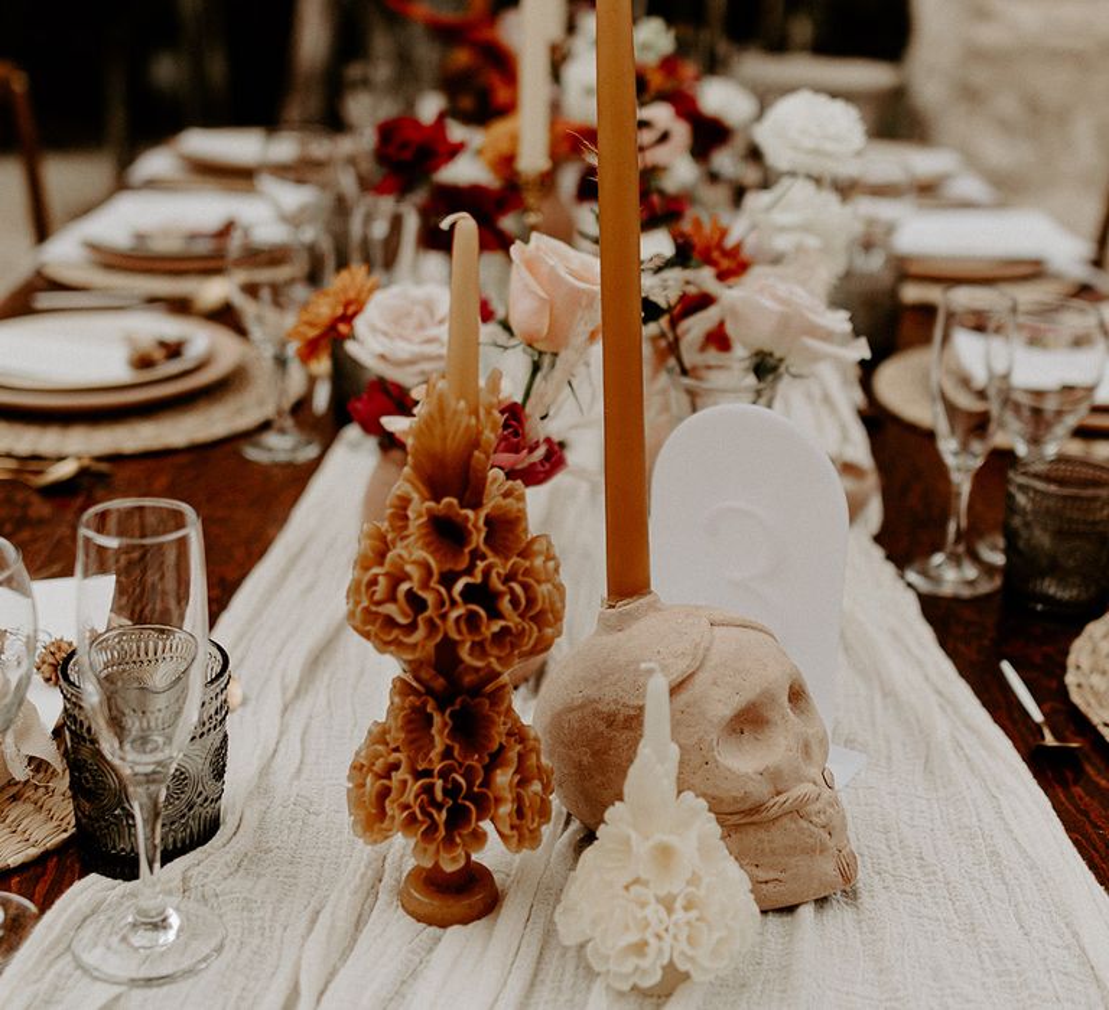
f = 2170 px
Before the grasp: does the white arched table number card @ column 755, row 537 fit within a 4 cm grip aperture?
no

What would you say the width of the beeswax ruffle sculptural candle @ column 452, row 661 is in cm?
7 cm

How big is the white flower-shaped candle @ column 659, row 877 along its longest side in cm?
12 cm

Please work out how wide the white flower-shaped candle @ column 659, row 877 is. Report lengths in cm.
6 cm

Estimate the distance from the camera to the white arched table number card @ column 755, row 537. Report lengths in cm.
95 cm

